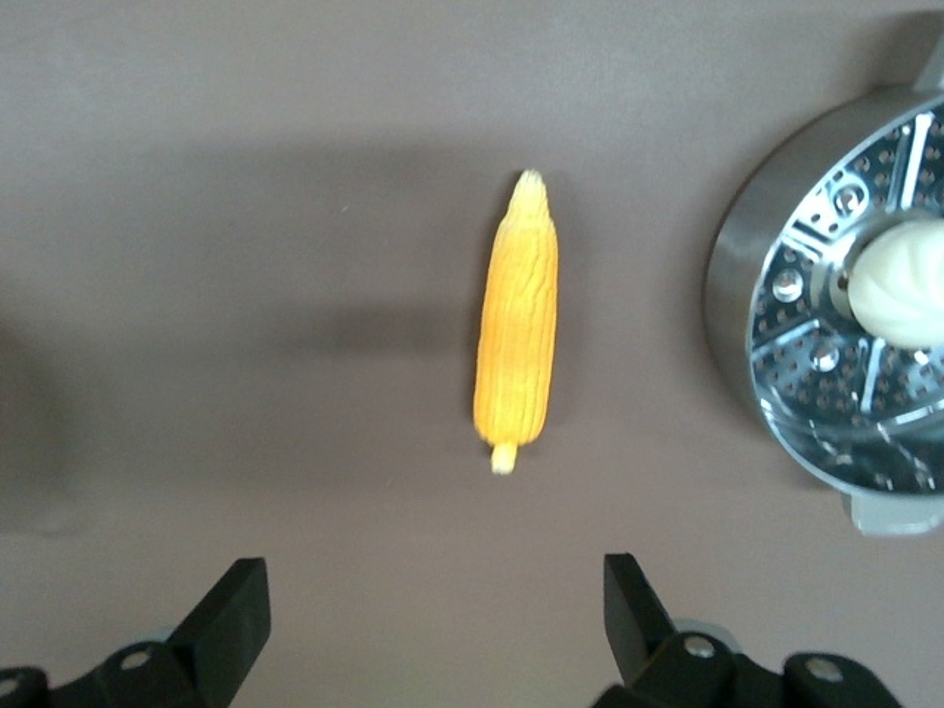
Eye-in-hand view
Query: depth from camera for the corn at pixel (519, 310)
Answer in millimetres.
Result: 352
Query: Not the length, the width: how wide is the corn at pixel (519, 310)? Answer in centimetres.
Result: 4.7
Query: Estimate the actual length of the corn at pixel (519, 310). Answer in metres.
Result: 0.206
